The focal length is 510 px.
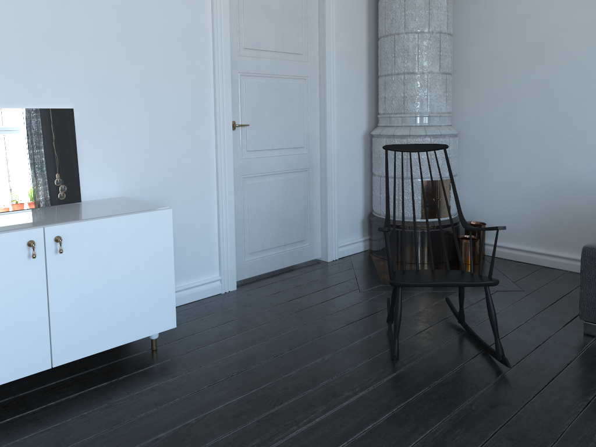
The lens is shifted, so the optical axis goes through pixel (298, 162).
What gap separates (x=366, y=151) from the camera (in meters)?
4.47

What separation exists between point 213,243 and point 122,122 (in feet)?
3.30

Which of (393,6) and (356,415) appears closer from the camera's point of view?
(356,415)

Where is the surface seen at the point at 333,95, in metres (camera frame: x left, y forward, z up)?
(-0.28, 4.10, 0.53)

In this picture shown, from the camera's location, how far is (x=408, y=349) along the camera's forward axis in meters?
2.58

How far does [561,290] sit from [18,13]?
363 cm

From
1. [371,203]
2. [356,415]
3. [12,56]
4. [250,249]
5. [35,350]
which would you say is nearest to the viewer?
[356,415]

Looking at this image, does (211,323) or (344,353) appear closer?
(344,353)

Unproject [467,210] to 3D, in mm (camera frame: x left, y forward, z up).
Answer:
(-1455, 4411, -418)

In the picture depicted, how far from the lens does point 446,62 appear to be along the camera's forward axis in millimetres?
4089

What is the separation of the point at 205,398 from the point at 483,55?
133 inches

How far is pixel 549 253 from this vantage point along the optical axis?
391 cm

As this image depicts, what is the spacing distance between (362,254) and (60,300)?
2684mm

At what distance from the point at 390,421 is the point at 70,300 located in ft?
4.69

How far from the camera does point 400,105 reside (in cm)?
409

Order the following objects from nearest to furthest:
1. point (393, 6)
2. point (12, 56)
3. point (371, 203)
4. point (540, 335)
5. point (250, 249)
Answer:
point (12, 56) < point (540, 335) < point (250, 249) < point (393, 6) < point (371, 203)

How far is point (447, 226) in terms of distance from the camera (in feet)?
13.4

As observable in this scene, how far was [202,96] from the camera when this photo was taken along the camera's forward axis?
10.8 ft

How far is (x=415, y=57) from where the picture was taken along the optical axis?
4011 millimetres

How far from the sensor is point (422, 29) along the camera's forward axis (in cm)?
399

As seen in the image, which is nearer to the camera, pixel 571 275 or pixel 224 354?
pixel 224 354

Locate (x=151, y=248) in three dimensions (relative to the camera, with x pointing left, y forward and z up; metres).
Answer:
(0.71, 2.49, -0.42)

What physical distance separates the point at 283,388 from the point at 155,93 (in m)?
1.81
